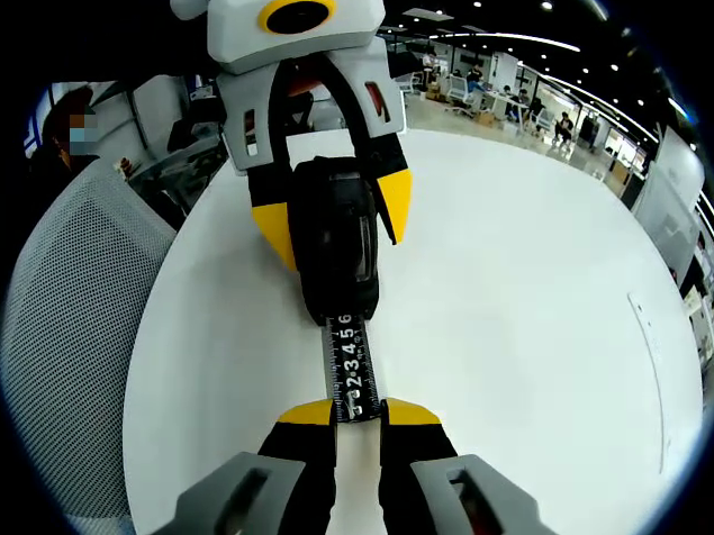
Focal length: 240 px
[request] How far away does the spot at (423, 337) sit from the point where this was shot? (in cm) Return JSON.
[reply] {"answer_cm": 15.0}
[request] Work out how much farther the spot at (458, 126) lies from the camera than the spot at (440, 193) does. (in cm) Return JSON.
[reply] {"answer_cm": 249.8}
[request] camera to the spot at (225, 183) longer than camera to the spot at (364, 398)? Return JSON.
[reply] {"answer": true}
